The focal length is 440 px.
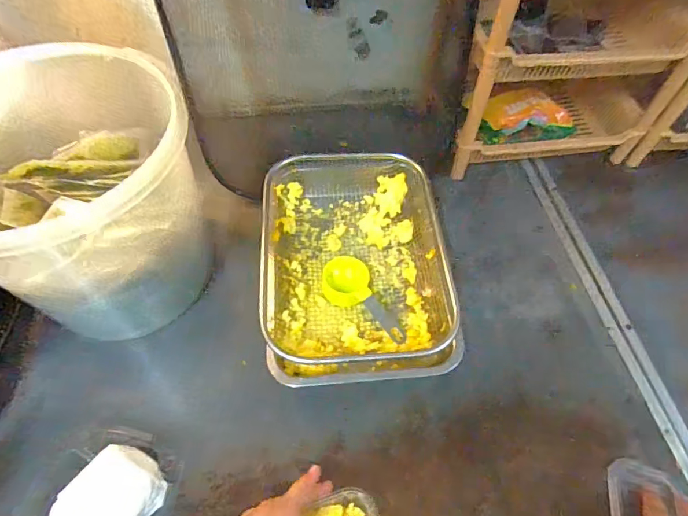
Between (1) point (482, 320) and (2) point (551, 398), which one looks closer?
(2) point (551, 398)

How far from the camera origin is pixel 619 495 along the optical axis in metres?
0.40

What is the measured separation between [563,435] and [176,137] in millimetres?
475

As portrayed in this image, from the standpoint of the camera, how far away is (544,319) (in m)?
0.54

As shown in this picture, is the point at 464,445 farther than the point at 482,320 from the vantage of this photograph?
No

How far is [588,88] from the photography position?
28.22 inches

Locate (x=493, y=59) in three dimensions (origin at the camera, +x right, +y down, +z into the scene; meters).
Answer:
(0.174, -0.230, 0.508)

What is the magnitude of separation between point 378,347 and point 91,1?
0.58 meters

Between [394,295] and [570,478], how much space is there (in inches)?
10.26

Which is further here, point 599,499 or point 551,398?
point 551,398

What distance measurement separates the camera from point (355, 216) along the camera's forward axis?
0.62 meters

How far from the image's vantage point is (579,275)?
56.5 cm

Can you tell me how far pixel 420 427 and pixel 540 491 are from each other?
125 mm

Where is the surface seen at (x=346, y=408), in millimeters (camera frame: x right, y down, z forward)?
(4, 159, 470)

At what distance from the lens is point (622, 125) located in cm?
69.0

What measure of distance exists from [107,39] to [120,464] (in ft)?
1.82

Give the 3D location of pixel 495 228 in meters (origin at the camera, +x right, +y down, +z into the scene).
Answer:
(0.213, -0.041, 0.615)

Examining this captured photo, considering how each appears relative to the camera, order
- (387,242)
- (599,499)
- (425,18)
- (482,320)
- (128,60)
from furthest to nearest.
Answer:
(425,18) → (387,242) → (482,320) → (128,60) → (599,499)

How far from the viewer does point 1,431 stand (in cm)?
45.8

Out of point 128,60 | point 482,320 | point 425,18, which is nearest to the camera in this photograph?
point 128,60

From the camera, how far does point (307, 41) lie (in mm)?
662

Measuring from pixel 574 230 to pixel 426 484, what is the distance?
1.312 feet

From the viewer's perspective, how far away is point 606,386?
1.573ft
